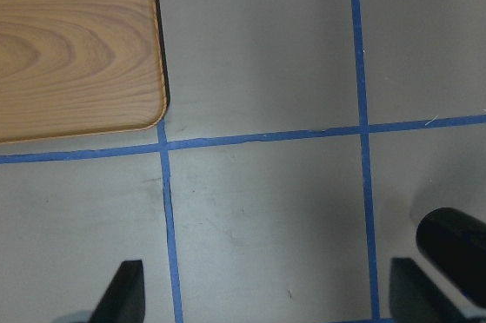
**Give the fingertip-relative position of the tray @ (57, 49), gripper frame.**
22 cm to the left, 11 cm up and 33 cm forward.

